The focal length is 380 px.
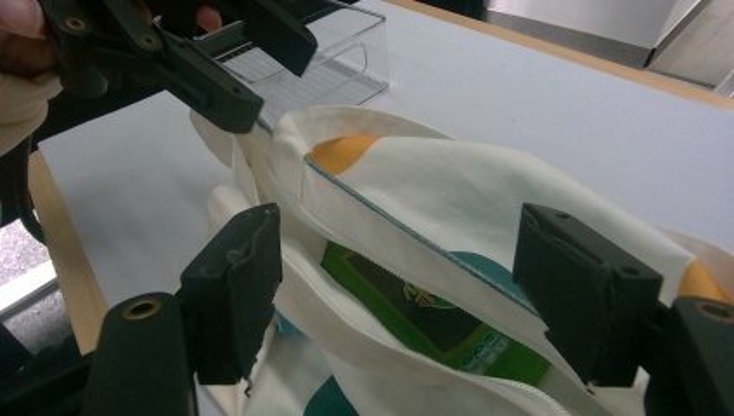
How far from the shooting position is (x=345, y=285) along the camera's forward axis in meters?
0.241

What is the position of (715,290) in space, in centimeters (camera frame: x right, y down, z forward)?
(15.8, 3.8, 16.9)

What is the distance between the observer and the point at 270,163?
19.9cm

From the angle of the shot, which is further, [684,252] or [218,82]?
[684,252]

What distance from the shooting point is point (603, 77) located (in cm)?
39.5

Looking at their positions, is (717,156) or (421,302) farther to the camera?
(717,156)

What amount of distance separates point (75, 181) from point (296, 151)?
0.326m

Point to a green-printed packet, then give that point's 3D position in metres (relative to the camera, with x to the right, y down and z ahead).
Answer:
(423,326), at (0.033, 0.070, 0.220)

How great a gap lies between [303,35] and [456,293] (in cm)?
14.9

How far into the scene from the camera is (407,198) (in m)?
0.252

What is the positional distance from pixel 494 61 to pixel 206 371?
457 mm

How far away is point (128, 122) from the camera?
0.435 m

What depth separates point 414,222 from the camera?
24.7cm

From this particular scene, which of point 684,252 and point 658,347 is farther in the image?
point 684,252

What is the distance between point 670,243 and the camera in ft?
0.597

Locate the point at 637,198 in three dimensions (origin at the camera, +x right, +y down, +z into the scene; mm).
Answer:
(210, -7, 289)

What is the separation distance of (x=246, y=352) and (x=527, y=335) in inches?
3.39

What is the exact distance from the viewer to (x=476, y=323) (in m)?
0.218
